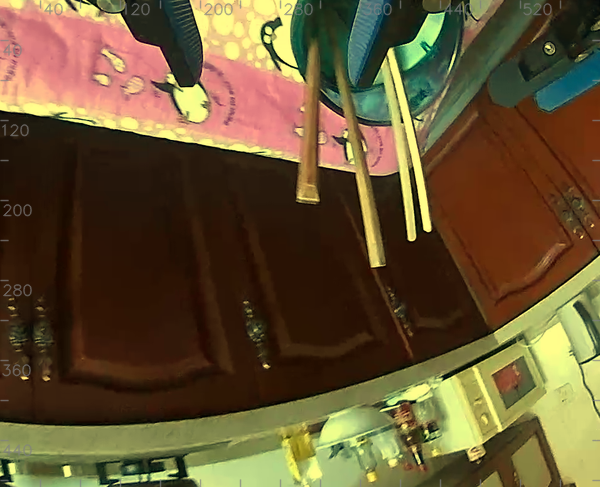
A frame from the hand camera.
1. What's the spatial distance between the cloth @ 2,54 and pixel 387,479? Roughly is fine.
1.58 m
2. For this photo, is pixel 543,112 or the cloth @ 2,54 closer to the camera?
the cloth @ 2,54
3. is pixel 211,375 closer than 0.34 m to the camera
nope
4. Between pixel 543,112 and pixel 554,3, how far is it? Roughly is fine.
0.37 m
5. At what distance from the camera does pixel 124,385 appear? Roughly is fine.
0.56 m
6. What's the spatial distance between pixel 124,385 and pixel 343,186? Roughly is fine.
0.84 m
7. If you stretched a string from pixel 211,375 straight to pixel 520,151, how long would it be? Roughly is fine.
1.03 m
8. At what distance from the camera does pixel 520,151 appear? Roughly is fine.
1.02 m
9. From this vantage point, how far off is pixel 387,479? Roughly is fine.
1.25 m
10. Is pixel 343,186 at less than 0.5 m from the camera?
nope
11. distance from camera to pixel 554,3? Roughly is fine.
0.85 m
